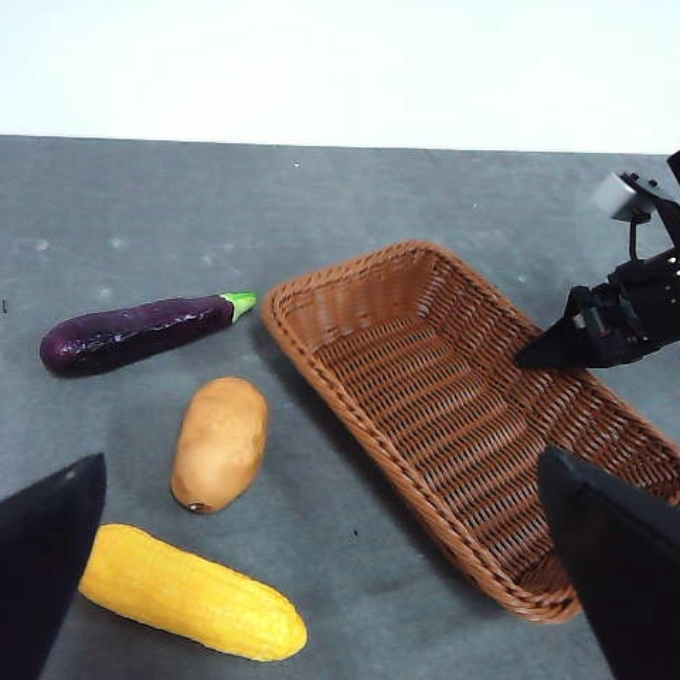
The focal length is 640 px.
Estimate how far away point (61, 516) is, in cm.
11.0
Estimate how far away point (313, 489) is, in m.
0.447
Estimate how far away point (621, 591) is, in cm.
10.3
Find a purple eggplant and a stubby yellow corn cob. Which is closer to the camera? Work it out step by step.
Purple eggplant: pixel (104, 340), depth ≈ 46.3 cm
Stubby yellow corn cob: pixel (145, 580), depth ≈ 33.7 cm
Depths: 33.7 < 46.3
Answer: stubby yellow corn cob
